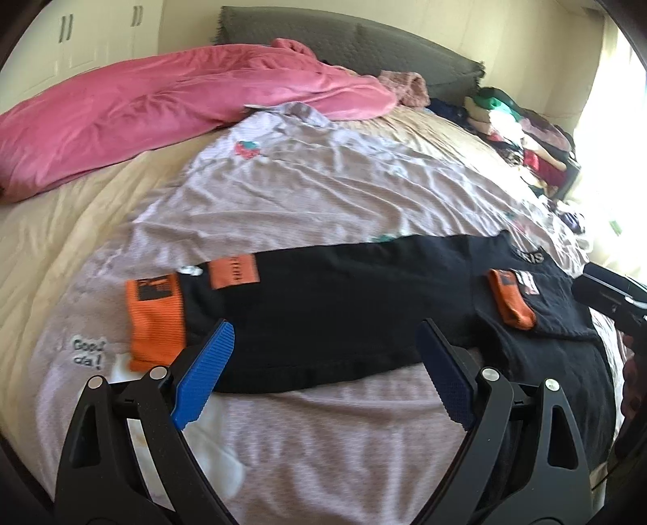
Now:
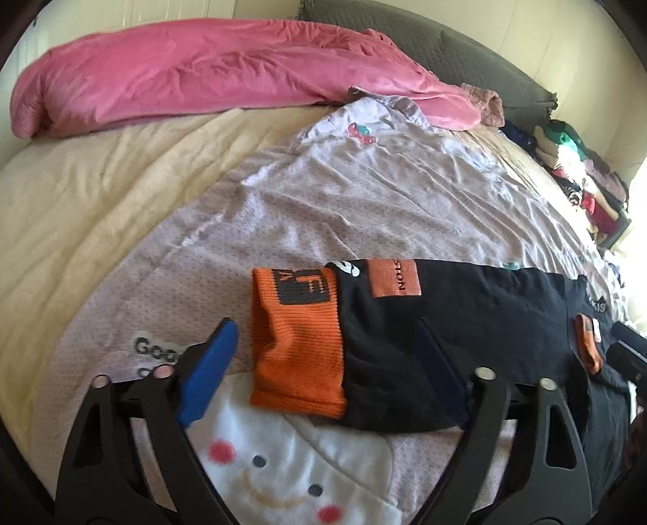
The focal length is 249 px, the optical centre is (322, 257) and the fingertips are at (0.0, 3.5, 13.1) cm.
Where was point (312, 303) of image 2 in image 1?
[159, 298]
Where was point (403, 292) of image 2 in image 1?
[239, 282]
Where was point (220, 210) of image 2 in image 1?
[120, 245]
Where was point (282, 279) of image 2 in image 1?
[141, 285]
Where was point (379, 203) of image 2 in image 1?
[234, 212]
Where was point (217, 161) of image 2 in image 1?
[123, 205]
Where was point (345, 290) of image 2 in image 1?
[185, 286]
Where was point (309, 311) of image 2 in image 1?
[158, 303]
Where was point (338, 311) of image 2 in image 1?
[180, 302]
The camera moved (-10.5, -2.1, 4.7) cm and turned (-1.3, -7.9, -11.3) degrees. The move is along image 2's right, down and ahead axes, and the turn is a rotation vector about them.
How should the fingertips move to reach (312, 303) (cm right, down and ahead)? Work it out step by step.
Same point in image 1: (159, 298)
Lens distortion: too large to triangulate
Estimated depth ≈ 13.9 cm
Right of the camera = (x - centre x) × depth / focal length = (312 - 322) × 13.9 / 249 = -0.6 cm
Down from the camera = (y - centre y) × depth / focal length = (303 - 257) × 13.9 / 249 = 2.6 cm
From the fingertips = (right, down, depth) - fingertips = (-0.6, 2.6, 13.9) - (0.0, 3.5, 13.1) = (-0.6, -0.9, 0.8) cm
Is that point where the fingertips would close? maybe
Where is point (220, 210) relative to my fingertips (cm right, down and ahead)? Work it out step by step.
Same point in image 1: (120, 245)
Lens distortion: too large to triangulate
Estimated depth ≈ 19.7 cm
Right of the camera ≈ -8.7 cm
Down from the camera ≈ -4.0 cm
From the fingertips = (right, down, depth) - fingertips = (-8.7, -4.0, 19.7) - (0.0, 3.5, 13.1) = (-8.7, -7.5, 6.6) cm
Is that point where the fingertips would close? no
